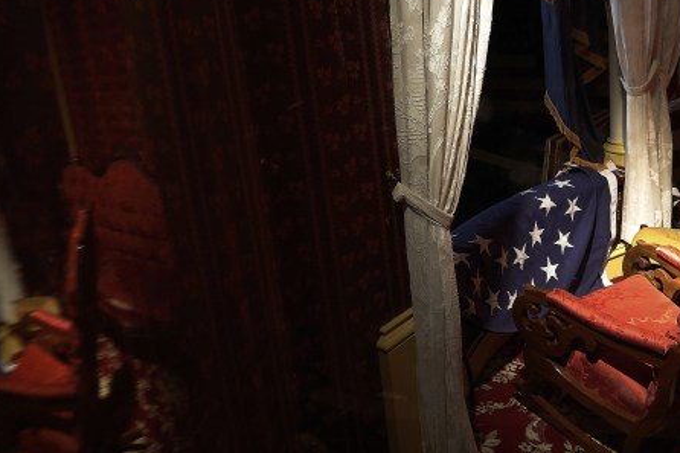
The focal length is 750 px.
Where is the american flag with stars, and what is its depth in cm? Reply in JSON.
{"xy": [535, 244], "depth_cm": 260.3}
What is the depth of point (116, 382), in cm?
120.2
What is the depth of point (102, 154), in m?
1.18
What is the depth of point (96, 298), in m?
1.17
